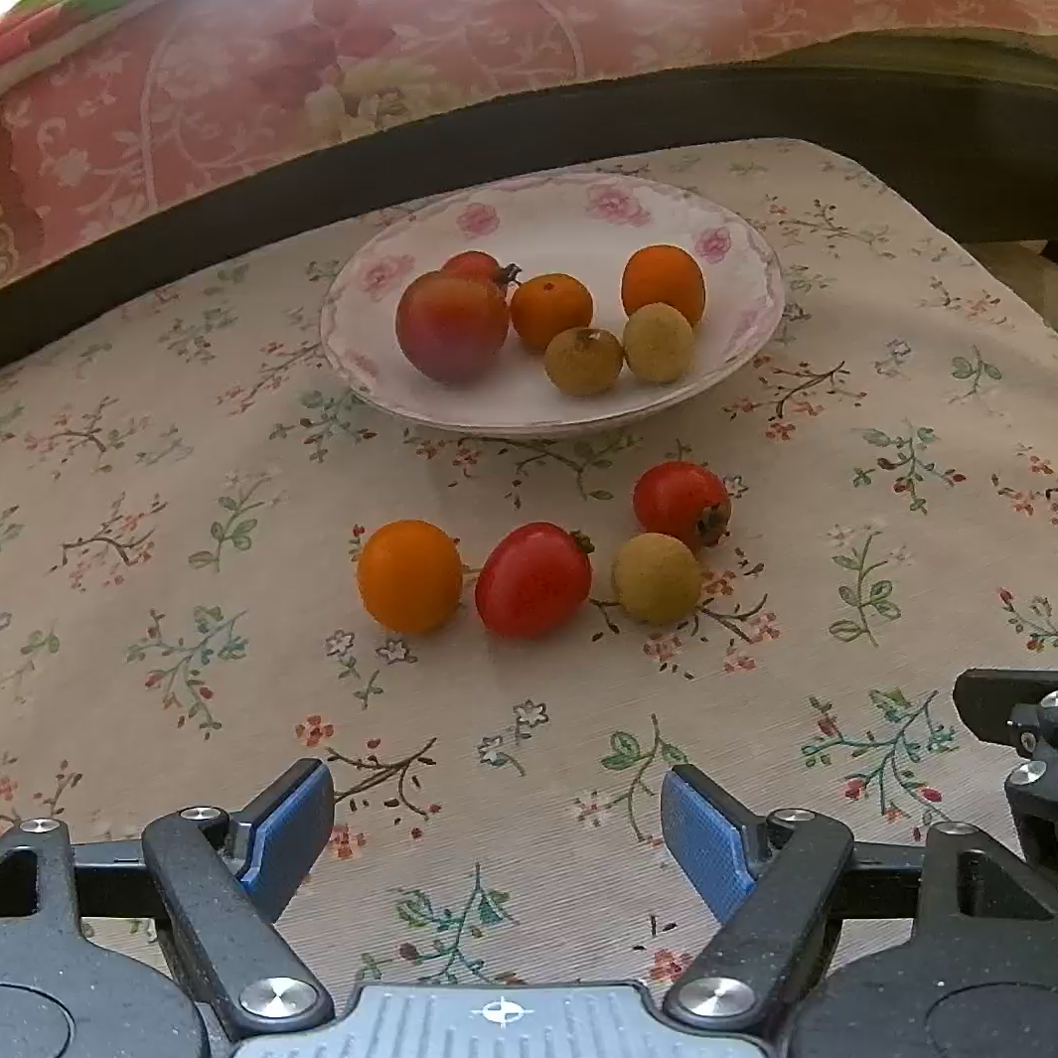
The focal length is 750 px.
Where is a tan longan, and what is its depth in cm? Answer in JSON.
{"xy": [656, 577], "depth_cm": 20.5}
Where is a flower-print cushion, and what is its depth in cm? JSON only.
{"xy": [107, 552], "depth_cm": 26.3}
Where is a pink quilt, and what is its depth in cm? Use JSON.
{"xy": [266, 105], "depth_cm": 31.8}
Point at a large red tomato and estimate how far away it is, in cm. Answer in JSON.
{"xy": [452, 326], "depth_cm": 25.6}
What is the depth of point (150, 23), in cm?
27.6
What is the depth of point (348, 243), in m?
0.368
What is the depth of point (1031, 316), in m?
0.267
